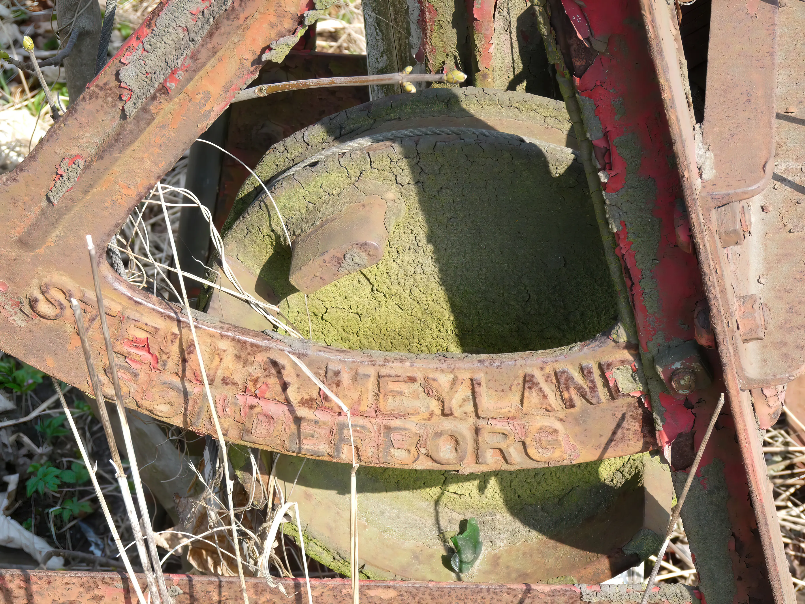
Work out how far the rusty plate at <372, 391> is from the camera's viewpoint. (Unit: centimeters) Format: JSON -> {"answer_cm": 57.8}
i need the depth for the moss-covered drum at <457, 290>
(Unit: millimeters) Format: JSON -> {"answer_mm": 662}
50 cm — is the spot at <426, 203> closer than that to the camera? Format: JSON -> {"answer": false}
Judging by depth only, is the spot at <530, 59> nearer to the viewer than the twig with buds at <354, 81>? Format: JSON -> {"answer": false}
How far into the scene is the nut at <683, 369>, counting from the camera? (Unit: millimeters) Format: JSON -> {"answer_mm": 532}
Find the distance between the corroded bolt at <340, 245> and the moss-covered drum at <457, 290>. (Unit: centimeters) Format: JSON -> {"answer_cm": 11.2}
